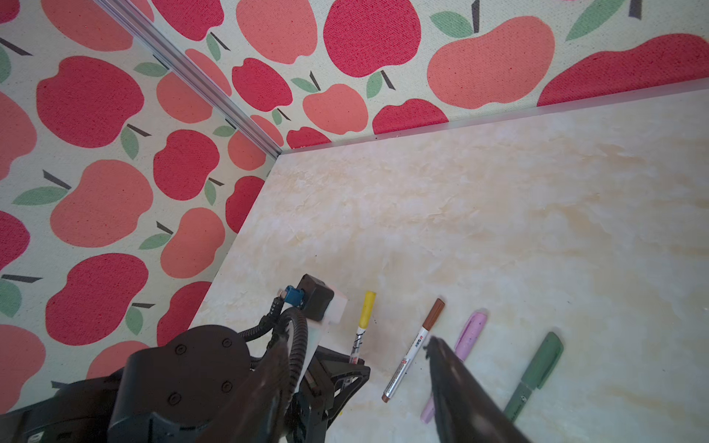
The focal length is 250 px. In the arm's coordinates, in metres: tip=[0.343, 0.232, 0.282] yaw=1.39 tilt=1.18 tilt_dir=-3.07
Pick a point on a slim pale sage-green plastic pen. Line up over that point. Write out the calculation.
Slim pale sage-green plastic pen: at (540, 368)
Going straight down, the gripper lands at: (478, 389)
Offset right in the image ≈ 0.067 m
Offset up in the image ≈ 0.014 m
Image right, in the arm's axes = (cos(yaw), sin(yaw)) = (cos(1.39), sin(1.39)) = (0.180, 0.984)
Image up, in the arm's axes = (-sin(yaw), cos(yaw)) = (-0.984, 0.180)
Move = offset right · image right + offset up · image up = 0.067 · (0.180, 0.984) + 0.014 · (-0.984, 0.180) = (-0.002, 0.068) m
Goal = tip + move = (0.343, 0.232) + (-0.002, 0.068) = (0.341, 0.300) m
Length of the move = √((-0.002)² + 0.068²) = 0.068 m
Lined up before the move (within 0.02 m)? 0.068 ≥ 0.02, so no
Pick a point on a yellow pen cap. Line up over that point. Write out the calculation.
Yellow pen cap: at (370, 296)
Going straight down, the gripper lands at: (478, 389)
Offset right in the image ≈ -0.108 m
Offset up in the image ≈ 0.104 m
Image right, in the arm's axes = (cos(yaw), sin(yaw)) = (cos(1.39), sin(1.39)) = (0.180, 0.984)
Image up, in the arm's axes = (-sin(yaw), cos(yaw)) = (-0.984, 0.180)
Move = offset right · image right + offset up · image up = -0.108 · (0.180, 0.984) + 0.104 · (-0.984, 0.180) = (-0.122, -0.088) m
Goal = tip + move = (0.343, 0.232) + (-0.122, -0.088) = (0.221, 0.144) m
Length of the move = √((-0.122)² + (-0.088)²) = 0.150 m
Lined up before the move (within 0.02 m)? 0.150 ≥ 0.02, so no
